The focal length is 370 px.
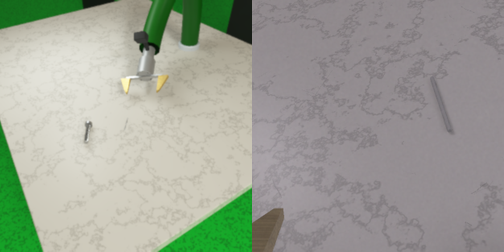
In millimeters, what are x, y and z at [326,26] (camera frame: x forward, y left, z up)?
(356, 49, 96)

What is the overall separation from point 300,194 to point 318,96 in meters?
0.088

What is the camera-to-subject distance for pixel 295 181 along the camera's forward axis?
0.232 meters

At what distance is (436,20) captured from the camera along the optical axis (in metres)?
0.317

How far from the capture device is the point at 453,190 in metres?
0.201

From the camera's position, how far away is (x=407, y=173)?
216mm

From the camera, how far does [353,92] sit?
277 mm

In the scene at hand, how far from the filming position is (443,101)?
0.248 meters

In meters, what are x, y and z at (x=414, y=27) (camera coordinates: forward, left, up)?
(0.317, -0.031, 0.085)

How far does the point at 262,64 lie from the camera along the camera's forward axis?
33.6 centimetres

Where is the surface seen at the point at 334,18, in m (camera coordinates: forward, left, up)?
(0.363, 0.043, 0.106)

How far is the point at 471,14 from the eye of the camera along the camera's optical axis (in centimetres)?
31.0

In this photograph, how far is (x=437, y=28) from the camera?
0.308 meters
